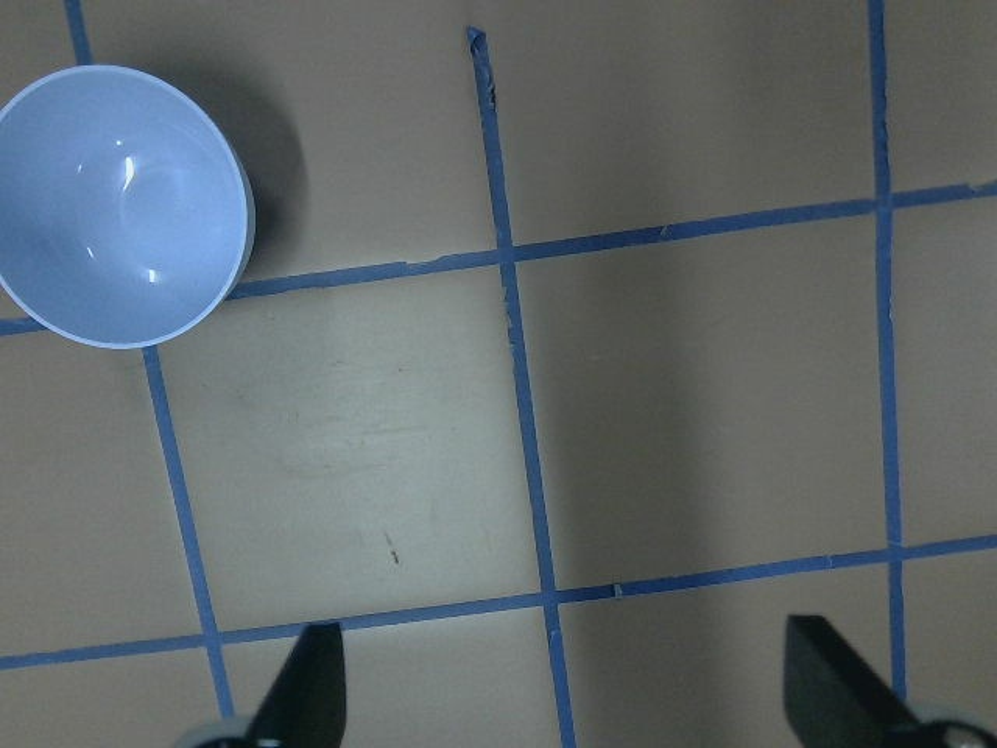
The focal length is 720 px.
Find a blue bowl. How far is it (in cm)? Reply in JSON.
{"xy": [130, 217], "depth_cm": 44.6}
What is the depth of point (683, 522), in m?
0.492
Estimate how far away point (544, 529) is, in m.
0.493
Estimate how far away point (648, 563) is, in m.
0.497
